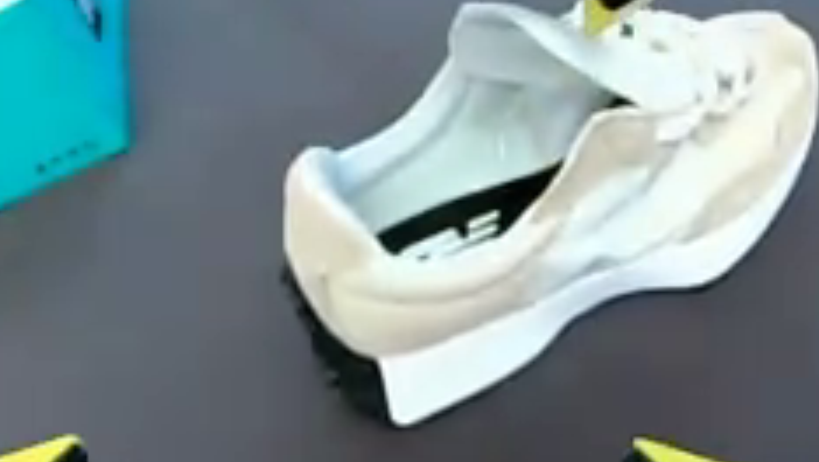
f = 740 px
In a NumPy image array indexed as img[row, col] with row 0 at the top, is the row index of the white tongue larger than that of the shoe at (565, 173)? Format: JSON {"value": "no"}
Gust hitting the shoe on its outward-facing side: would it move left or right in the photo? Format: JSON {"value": "left"}
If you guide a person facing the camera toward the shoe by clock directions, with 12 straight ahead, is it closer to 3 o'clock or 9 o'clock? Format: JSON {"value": "9 o'clock"}
